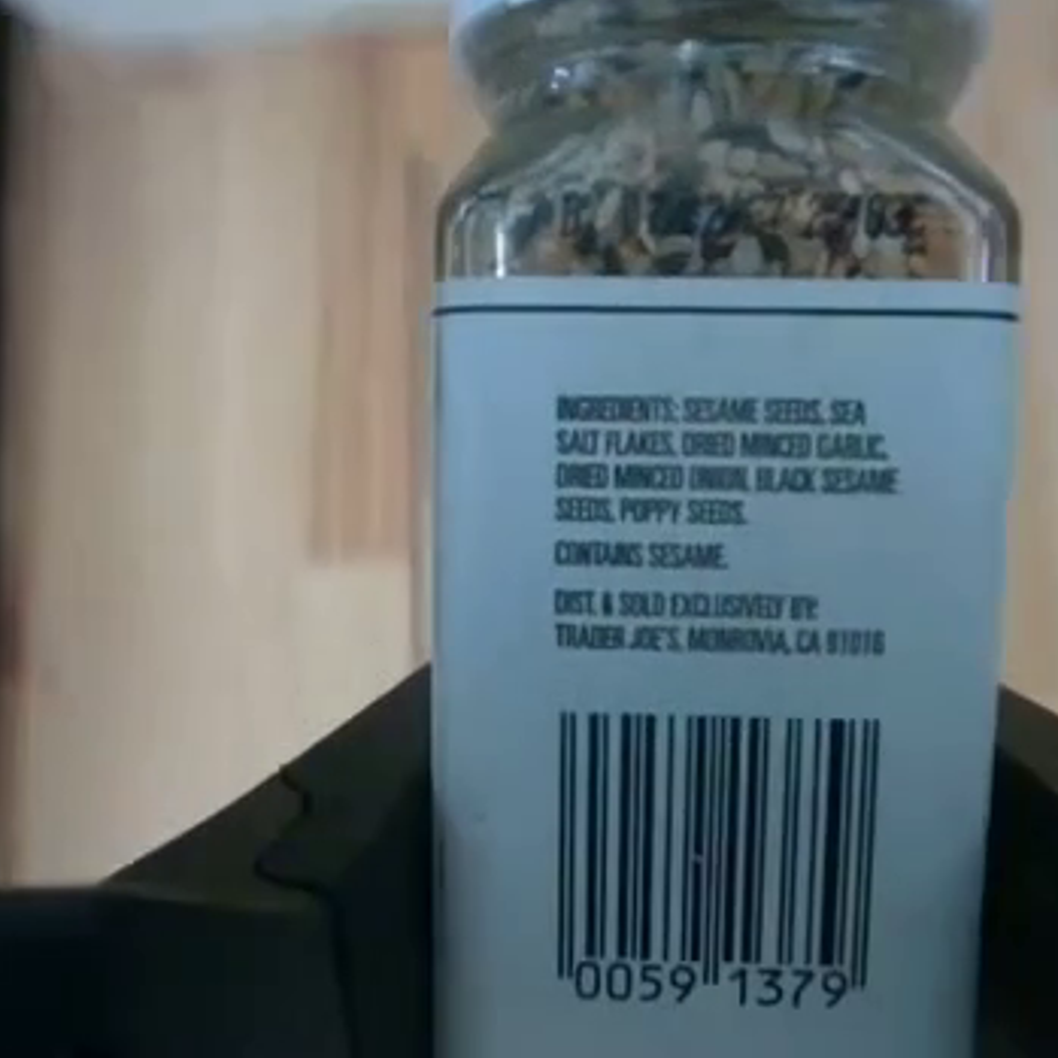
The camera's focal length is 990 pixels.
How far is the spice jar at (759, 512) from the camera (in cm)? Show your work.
Physical size ≈ 4.0 cm
Endpoints: (435, 512), (1004, 512)
Size in pixels = 1004 − 435 = 569 px
Distance = focal length × physical size / size in pixels = 990 × 4.0 / 569 = 7.0 cm
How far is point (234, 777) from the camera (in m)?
0.202
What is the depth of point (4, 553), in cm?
21.3
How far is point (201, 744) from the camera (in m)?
0.204
